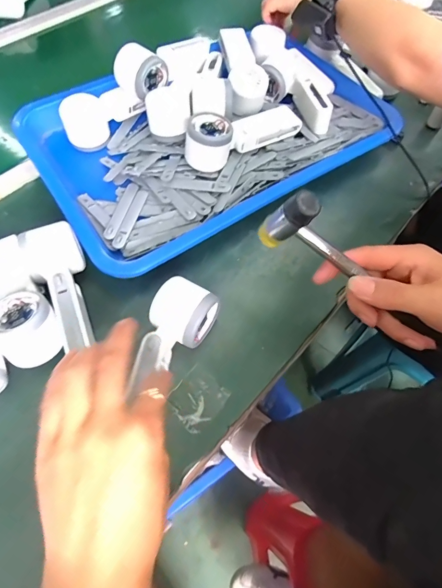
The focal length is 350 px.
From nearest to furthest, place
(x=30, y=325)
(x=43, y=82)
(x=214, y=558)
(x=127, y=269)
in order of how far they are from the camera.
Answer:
(x=30, y=325)
(x=127, y=269)
(x=214, y=558)
(x=43, y=82)

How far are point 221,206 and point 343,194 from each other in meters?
0.17

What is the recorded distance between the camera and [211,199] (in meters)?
0.44

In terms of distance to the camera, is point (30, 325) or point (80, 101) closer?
point (30, 325)

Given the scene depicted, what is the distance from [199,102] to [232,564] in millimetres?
1051

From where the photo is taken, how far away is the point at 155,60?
46.7cm

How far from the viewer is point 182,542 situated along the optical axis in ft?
3.06

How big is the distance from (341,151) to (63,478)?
47.3 centimetres

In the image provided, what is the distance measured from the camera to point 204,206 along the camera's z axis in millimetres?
433

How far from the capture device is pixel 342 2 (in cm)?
47.3

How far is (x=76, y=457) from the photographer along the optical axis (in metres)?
0.20

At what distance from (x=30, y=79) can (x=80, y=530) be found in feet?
6.71

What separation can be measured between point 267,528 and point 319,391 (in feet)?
1.47

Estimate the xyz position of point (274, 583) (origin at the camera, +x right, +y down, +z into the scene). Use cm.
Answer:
(10.6, 57.8, 71.7)

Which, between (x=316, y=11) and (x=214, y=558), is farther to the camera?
(x=214, y=558)

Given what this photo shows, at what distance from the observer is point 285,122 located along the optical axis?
49.6cm

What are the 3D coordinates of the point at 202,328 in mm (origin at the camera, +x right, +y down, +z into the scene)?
(-19, 35, 363)

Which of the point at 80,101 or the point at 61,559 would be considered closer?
the point at 61,559

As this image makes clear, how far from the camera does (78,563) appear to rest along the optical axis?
0.19 metres

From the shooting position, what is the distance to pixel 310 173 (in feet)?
1.51

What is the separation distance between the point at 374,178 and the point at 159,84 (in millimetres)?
333

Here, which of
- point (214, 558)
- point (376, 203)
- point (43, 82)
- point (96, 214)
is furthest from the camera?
point (43, 82)

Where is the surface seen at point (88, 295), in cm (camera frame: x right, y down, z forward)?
(-14.7, 0.2, 39.0)
